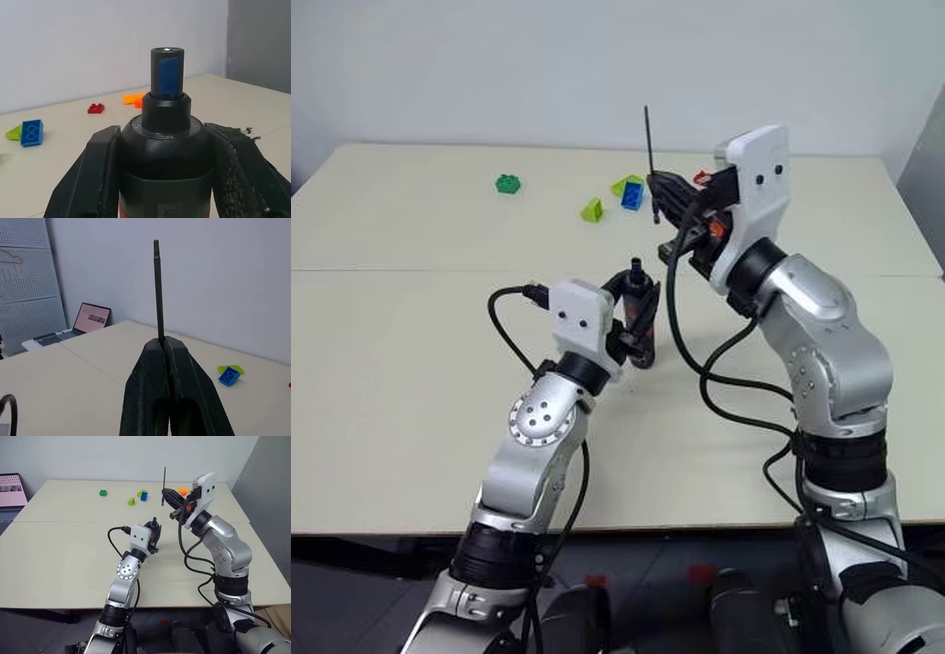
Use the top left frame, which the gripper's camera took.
* **camera depth of the electric screwdriver near (165,167):** 3 in
* **measured depth of pixel (150,39):** 28 in
* **straight-line distance pixel (150,39) to pixel (166,178):** 26 in
* **more remote of pixel (130,17) and pixel (173,62):** pixel (130,17)
* **more remote of pixel (166,178) and pixel (246,84):** pixel (246,84)
* **camera depth of pixel (132,213):** 3 in
